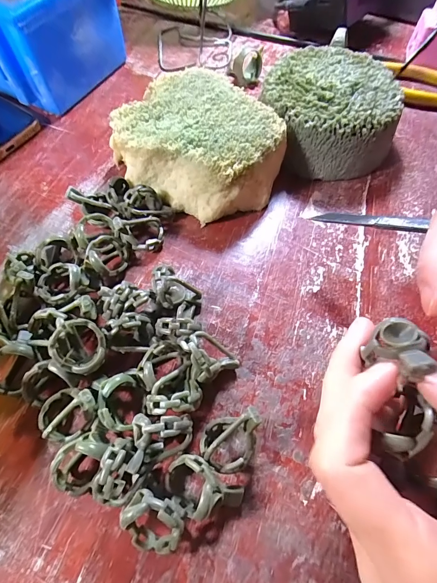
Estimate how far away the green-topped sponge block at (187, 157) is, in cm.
23.5
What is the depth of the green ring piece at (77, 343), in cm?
16.1
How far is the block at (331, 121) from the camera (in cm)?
25.1
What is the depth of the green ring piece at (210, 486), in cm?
14.6
